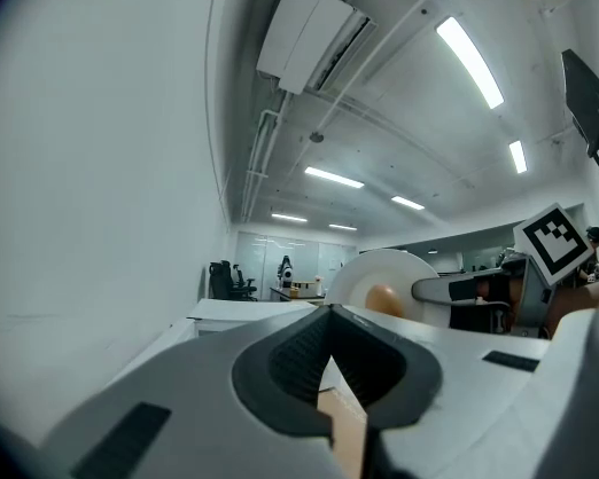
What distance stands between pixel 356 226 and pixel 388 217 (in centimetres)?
125.5

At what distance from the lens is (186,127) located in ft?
2.573

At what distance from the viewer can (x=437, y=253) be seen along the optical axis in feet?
16.549

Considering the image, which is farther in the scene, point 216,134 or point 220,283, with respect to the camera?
point 220,283

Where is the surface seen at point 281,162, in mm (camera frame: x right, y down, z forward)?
(-456, -1824, 3879)

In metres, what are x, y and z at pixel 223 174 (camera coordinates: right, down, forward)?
(-1.146, -0.932, 2.396)

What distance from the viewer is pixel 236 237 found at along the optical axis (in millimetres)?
5443

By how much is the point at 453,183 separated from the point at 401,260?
16.112ft

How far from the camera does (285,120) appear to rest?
8.578ft

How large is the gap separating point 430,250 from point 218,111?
6812 mm

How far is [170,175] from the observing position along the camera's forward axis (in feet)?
2.613

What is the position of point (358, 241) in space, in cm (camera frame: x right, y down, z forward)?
(208.6, 8.0, 590.2)

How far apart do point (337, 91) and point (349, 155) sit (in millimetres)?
1676

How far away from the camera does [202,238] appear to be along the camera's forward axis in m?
1.907

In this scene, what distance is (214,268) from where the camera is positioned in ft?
7.271

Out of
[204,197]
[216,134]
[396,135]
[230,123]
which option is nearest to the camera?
[216,134]

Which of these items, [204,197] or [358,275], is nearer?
[358,275]

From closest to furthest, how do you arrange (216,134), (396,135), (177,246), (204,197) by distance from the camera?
(177,246)
(216,134)
(204,197)
(396,135)

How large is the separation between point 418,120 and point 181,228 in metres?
3.206

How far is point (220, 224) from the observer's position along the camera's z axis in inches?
127.45

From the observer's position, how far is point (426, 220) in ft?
16.296

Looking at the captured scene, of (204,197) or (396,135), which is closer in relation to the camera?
(204,197)

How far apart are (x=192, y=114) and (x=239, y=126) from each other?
2121mm
